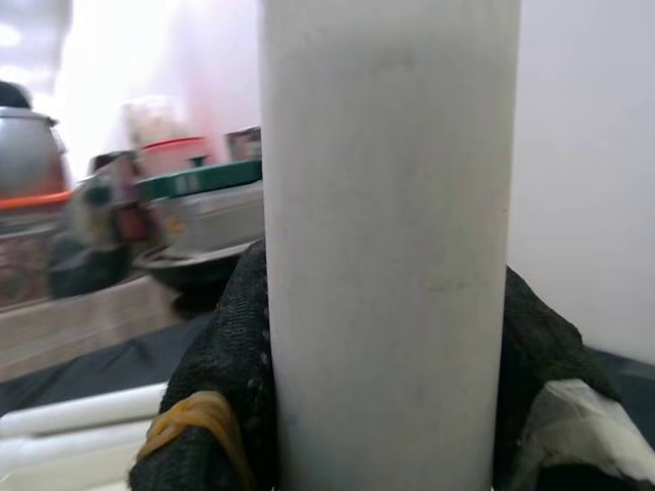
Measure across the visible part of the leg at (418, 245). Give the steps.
Actual size ≈ 3.5 cm
Opposite edges: (266, 245), (507, 245)
Apparent size = 507 - 266 = 241 px
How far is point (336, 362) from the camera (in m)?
0.06
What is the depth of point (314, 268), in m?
0.06
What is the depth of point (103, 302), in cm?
105.9
